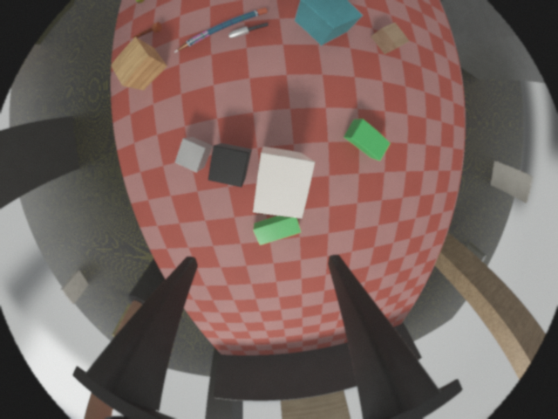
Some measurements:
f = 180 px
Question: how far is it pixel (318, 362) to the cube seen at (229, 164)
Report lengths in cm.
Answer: It's about 65.8 cm.

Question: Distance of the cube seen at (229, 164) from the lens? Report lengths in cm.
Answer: Looks like 20.7 cm.

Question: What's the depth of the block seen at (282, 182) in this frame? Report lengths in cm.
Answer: Approximately 18.3 cm.

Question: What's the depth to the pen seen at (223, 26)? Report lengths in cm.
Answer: I'd say 15.6 cm.

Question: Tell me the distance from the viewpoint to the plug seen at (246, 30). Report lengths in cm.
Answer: Close to 16.2 cm.

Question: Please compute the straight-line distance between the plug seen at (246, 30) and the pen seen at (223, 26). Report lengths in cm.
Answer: Straight line: 3.6 cm.

